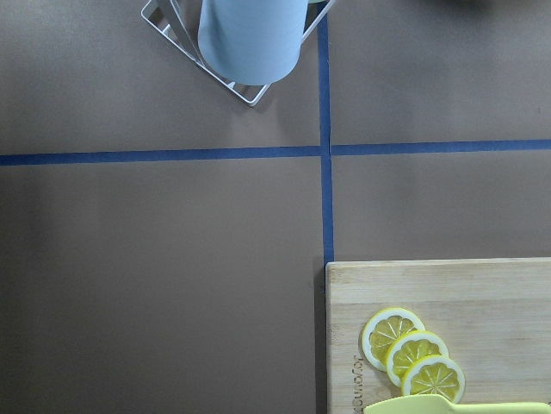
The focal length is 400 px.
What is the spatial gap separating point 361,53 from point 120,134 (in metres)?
0.240

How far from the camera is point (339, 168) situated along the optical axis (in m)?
0.382

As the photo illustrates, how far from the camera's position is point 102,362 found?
1.248 ft

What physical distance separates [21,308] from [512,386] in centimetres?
46.7

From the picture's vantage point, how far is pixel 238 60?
0.875ft

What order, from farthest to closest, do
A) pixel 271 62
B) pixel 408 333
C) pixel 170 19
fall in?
pixel 408 333, pixel 170 19, pixel 271 62

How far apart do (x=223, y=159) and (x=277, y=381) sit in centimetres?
21.8

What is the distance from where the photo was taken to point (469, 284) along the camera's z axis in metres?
0.369

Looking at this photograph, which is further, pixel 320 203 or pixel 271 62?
pixel 320 203

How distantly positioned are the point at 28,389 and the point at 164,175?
24.2cm

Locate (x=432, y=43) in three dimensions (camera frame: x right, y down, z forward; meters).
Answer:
(0.149, -0.158, 0.381)

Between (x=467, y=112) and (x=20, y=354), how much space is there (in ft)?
1.588

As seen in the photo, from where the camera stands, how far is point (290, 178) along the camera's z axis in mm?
381

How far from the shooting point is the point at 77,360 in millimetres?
380

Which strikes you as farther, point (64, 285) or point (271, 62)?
point (64, 285)

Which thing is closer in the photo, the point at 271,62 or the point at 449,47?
the point at 271,62

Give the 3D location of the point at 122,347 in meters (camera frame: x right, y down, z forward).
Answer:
(-0.146, 0.131, 0.380)

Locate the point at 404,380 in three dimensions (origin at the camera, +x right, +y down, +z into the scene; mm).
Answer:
(115, 154, 359)

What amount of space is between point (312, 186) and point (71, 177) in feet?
0.748

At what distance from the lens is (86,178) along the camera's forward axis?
38.0cm

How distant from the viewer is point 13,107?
37.9 centimetres

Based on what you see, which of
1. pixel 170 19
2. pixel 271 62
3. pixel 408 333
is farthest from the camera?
pixel 408 333

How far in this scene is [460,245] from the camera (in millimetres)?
382
